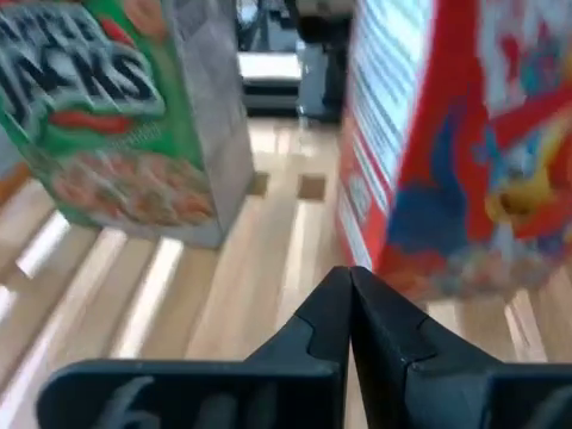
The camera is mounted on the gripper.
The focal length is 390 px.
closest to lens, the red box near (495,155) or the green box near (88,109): the red box
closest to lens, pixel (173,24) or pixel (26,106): pixel (173,24)
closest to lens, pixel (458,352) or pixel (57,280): pixel (458,352)
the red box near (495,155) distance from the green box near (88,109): 11.3 cm
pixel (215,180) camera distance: 13.6 cm
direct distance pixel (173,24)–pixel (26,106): 6.1 cm
